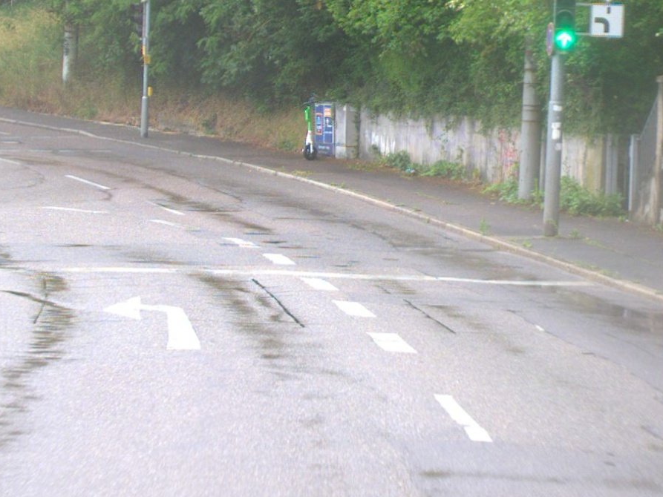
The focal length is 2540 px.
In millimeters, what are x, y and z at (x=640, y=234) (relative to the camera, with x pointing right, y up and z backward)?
(4282, 187, -35298)

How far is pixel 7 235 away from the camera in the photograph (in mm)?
33761

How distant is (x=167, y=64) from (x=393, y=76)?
9.30 m

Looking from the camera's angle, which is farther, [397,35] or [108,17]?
[108,17]

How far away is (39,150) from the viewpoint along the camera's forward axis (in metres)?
56.0

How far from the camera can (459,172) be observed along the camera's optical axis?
4604 cm

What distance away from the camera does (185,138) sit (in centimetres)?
6059

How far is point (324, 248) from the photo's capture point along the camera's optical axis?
33.6 metres

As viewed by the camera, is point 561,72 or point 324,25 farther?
point 324,25

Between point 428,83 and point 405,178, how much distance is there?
217cm

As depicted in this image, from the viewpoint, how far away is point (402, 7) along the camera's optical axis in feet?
145

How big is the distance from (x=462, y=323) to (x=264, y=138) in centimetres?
3472

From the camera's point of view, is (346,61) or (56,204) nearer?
(56,204)

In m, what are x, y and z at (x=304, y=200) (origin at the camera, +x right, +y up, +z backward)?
(-0.47, 0.81, -43.32)

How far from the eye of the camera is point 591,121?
1498 inches

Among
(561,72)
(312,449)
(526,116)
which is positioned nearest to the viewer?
(312,449)

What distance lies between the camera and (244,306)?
2368 centimetres

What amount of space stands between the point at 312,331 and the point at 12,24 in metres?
54.4

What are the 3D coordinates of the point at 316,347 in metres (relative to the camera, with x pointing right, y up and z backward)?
(-0.12, -0.76, -19.70)

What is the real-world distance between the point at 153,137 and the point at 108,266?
3146 cm

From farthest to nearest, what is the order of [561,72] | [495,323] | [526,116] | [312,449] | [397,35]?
[397,35] > [526,116] > [561,72] > [495,323] > [312,449]

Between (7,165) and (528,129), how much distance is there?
1267 cm

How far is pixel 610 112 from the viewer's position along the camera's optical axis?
37170mm
